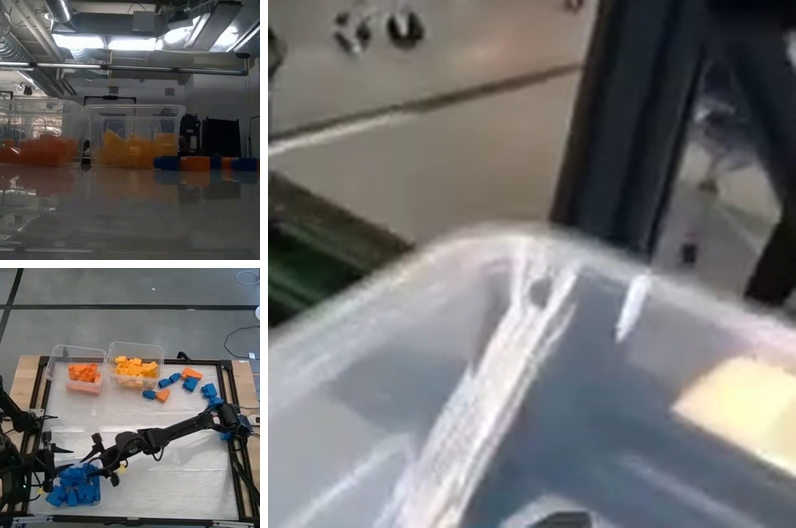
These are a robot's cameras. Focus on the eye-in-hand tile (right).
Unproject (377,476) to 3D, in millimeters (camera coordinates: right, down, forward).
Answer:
(-43, 61, 308)

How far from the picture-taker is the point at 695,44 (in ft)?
1.216

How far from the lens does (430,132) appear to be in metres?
3.190

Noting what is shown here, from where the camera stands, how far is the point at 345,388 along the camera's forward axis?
0.904 ft

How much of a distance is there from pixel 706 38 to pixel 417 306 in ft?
0.470

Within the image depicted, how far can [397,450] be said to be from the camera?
0.316 meters

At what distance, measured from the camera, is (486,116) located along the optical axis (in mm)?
3422

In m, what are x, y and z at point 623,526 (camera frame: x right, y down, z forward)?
(0.036, 0.102, 0.407)

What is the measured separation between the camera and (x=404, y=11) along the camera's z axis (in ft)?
12.613

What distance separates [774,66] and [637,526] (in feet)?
0.585

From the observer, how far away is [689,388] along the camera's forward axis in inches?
13.25

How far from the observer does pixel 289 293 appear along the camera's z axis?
0.568 meters

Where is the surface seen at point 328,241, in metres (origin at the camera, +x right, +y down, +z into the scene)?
(-0.106, -0.010, 0.604)

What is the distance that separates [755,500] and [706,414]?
51 millimetres

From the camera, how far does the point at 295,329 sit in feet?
0.854
